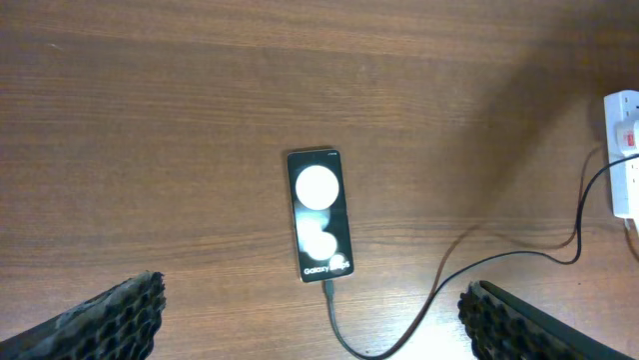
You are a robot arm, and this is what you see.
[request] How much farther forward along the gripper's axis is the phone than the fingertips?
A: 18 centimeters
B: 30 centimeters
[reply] B
